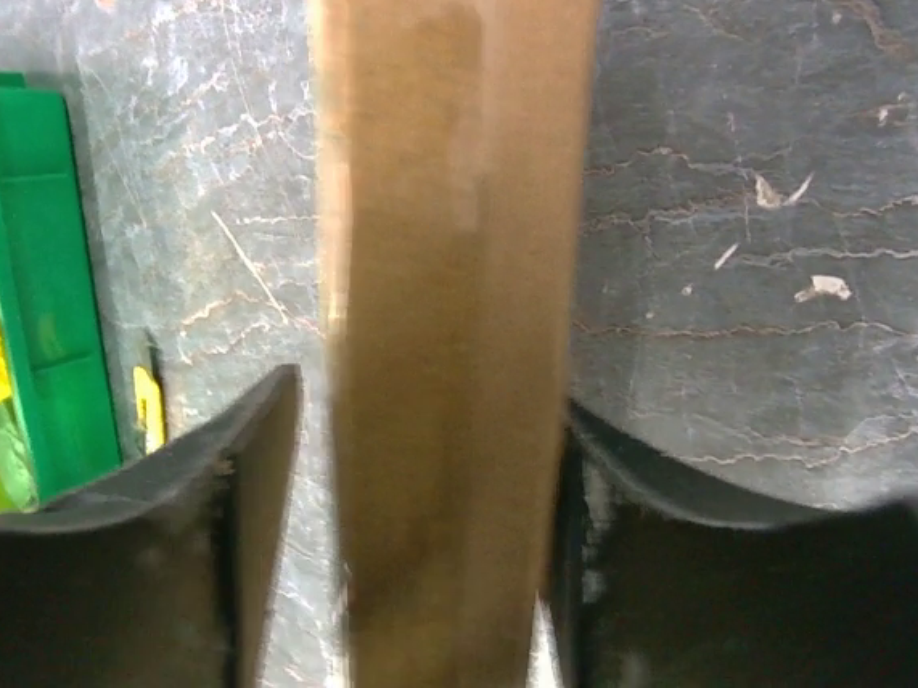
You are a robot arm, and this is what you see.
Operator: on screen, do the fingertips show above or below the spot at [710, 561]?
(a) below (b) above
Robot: b
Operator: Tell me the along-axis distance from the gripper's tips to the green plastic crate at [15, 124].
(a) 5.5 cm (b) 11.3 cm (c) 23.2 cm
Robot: c
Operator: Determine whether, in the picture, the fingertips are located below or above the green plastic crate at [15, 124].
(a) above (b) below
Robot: b
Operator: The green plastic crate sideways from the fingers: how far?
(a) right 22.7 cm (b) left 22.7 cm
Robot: b
